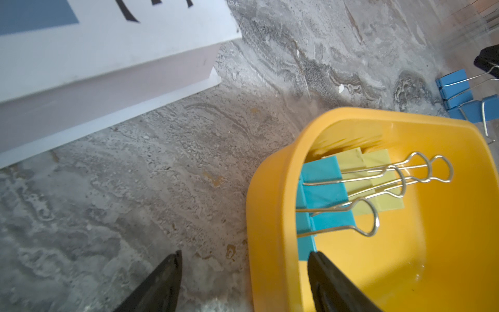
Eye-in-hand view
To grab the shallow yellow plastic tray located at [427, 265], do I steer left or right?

Right.

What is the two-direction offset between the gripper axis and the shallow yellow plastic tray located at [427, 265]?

196 millimetres to the right / 95 millimetres down.

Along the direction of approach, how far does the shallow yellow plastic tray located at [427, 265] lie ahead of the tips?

56 millimetres.

